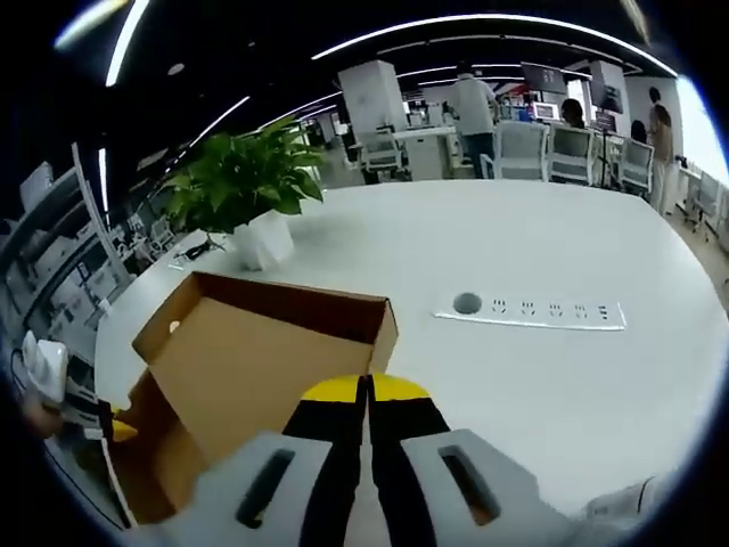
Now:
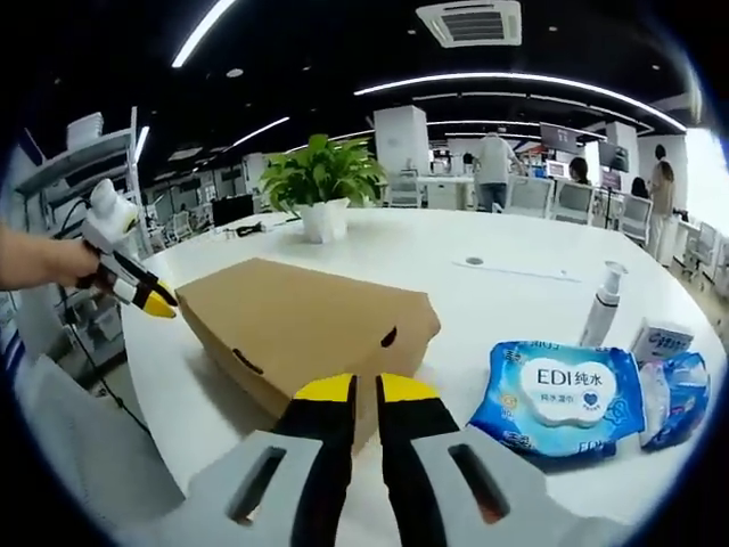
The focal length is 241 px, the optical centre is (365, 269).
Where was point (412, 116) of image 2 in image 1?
[380, 71]
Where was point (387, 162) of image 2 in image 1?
[360, 122]
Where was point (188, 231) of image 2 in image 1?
[170, 236]
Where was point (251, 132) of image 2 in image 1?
[213, 121]
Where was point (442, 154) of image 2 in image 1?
[418, 104]
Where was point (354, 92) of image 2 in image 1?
[312, 57]
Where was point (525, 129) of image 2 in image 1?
[505, 70]
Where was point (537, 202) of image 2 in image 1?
[530, 151]
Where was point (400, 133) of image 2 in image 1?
[370, 90]
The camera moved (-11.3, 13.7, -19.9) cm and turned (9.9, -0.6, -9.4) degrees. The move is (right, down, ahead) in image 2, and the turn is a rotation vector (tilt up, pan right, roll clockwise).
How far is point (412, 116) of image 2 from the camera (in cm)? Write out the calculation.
Match in image 1: (380, 71)
Lens distortion: too large to triangulate
Estimated depth ~ 462.7 cm
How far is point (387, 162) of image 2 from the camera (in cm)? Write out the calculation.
Match in image 1: (360, 122)
Lens distortion: too large to triangulate
Estimated depth ~ 527.3 cm
